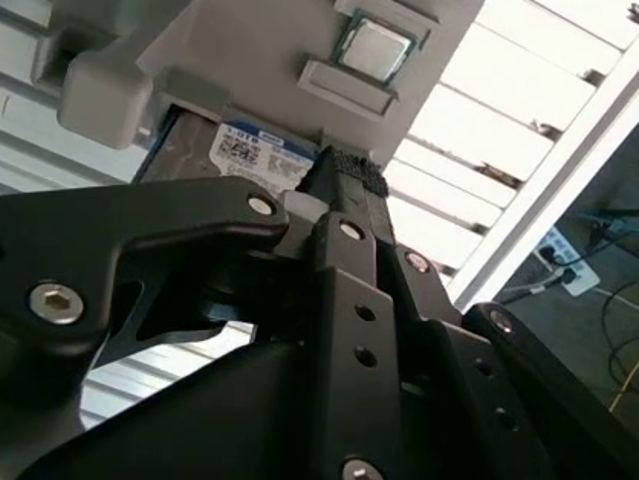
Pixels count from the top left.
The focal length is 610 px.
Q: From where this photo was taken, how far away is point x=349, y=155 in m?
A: About 0.171 metres.
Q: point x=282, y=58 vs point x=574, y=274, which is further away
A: Point x=574, y=274.
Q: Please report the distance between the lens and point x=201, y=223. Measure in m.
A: About 0.102 metres.
